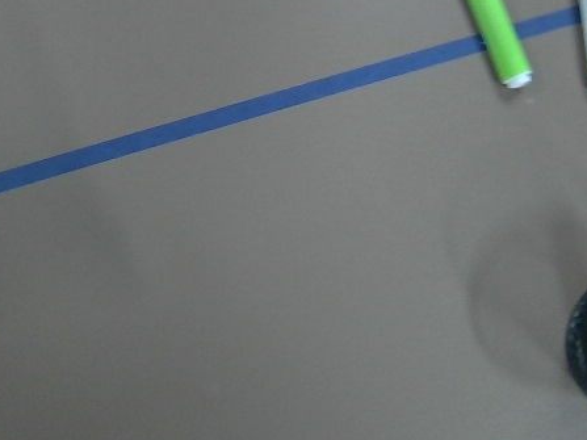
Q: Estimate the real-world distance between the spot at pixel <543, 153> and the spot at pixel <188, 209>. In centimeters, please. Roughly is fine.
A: 20
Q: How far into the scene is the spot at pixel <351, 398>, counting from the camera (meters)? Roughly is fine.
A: 0.34
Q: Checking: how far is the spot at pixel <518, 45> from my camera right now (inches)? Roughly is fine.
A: 13
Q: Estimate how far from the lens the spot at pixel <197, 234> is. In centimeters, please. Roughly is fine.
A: 33
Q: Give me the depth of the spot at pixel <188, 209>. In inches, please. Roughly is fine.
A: 13
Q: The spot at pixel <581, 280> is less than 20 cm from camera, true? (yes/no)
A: no
